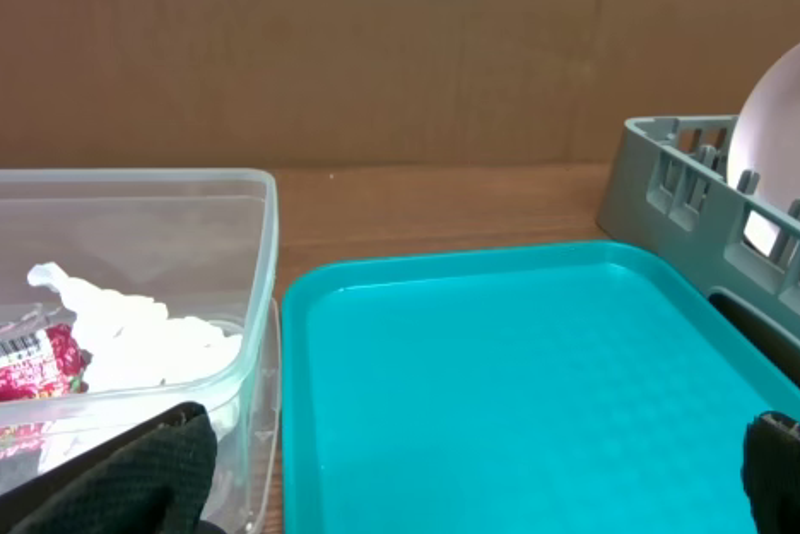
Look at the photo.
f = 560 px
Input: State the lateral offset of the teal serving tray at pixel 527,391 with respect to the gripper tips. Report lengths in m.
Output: Right 0.027 metres.
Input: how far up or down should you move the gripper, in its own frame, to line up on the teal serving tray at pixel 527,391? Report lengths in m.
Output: Down 0.157 metres.
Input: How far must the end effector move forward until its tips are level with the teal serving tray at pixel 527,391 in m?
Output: 0.189 metres.
